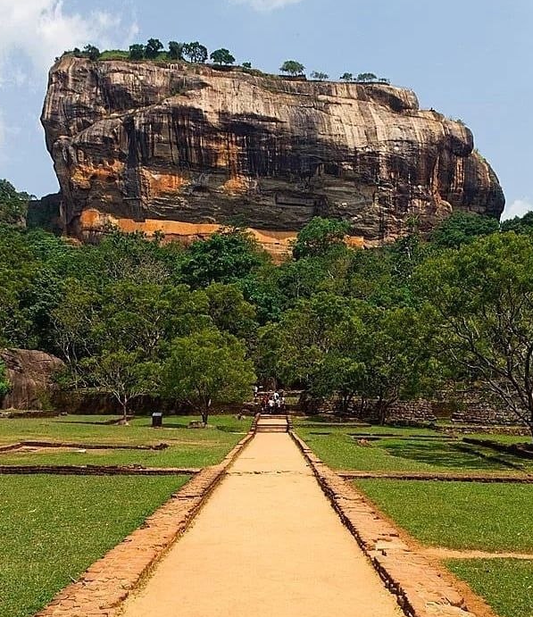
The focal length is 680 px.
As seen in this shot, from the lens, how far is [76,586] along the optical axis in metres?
5.98

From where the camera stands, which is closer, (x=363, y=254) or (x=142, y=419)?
(x=142, y=419)

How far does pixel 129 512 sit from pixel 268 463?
6.81 m

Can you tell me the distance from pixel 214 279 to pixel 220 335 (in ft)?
76.7

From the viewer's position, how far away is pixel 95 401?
43.7 metres

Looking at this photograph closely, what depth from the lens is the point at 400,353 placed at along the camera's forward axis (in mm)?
33264

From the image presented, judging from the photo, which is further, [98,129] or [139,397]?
[98,129]

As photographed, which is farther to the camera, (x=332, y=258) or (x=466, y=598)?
(x=332, y=258)

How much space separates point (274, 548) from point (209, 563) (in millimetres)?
997

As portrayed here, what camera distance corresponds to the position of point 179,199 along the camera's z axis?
7934cm

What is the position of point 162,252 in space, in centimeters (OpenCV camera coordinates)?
(-1021, -555, 6653)

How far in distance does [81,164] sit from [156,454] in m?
65.2

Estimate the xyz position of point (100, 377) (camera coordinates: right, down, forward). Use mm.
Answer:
(-8756, 3623, 35629)

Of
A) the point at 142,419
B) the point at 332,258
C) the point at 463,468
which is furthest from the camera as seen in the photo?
the point at 332,258

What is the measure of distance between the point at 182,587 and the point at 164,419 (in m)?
31.6

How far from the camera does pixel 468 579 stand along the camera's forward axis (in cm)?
677

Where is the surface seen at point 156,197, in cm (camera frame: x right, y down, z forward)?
(-1280, -1291, 7860)

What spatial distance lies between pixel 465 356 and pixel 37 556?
1723 centimetres

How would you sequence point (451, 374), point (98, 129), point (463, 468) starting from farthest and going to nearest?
point (98, 129) → point (451, 374) → point (463, 468)

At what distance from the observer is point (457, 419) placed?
36667mm

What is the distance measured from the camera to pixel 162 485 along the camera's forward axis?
1270 cm

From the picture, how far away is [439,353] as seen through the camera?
22321mm

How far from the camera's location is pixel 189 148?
78173 mm
